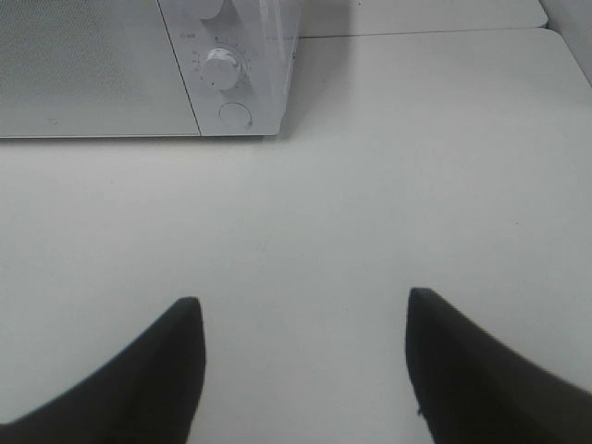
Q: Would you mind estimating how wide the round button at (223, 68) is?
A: 3.4 centimeters
